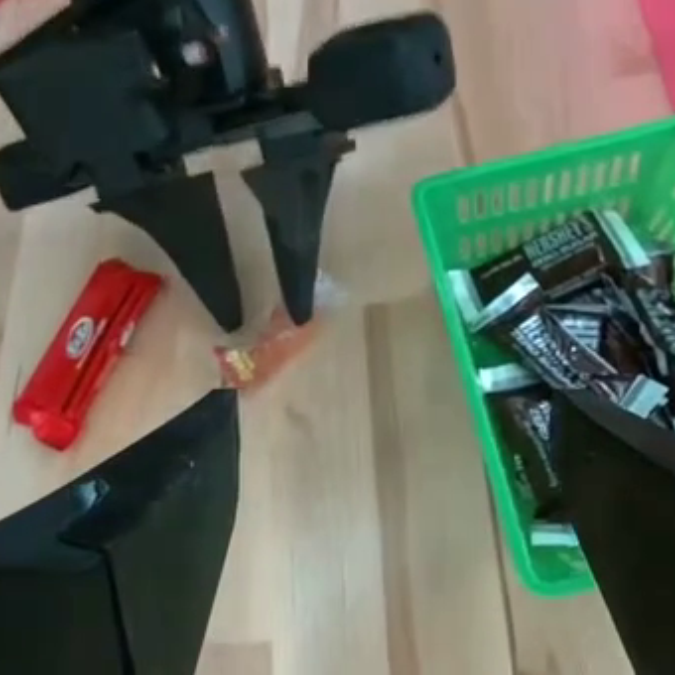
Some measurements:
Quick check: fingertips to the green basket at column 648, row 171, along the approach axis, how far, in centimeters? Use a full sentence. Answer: Looking down the gripper's axis, the fingertips are behind the green basket at column 648, row 171 by 16.6 cm.
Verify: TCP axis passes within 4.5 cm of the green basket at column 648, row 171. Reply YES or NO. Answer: NO
